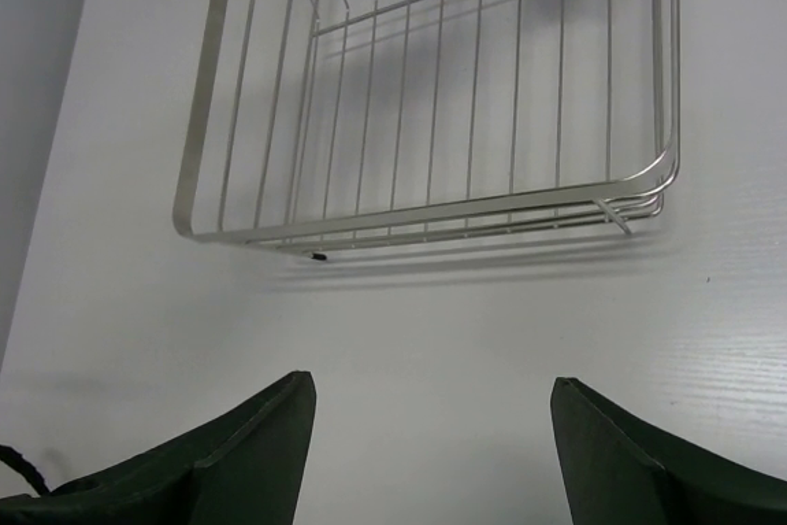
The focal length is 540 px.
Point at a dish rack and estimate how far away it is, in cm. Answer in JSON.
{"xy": [371, 113], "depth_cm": 43.9}
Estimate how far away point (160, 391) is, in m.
0.495
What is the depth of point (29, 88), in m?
0.774
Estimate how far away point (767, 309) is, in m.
0.279
